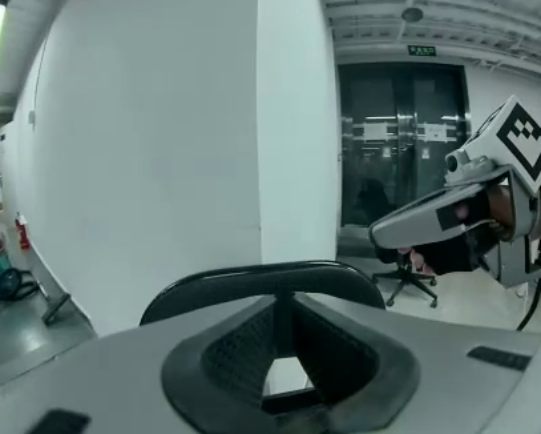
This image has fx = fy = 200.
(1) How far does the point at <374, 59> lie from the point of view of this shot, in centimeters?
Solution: 186.0 centimeters, roughly.
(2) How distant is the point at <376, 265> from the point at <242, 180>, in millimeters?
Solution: Around 2382 millimeters.
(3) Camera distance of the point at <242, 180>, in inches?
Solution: Roughly 12.1 inches from the viewpoint.
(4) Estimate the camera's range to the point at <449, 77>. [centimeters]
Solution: Around 161.4 centimeters.
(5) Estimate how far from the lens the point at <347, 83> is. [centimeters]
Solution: Around 219.7 centimeters.
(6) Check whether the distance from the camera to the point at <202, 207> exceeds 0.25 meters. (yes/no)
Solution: yes
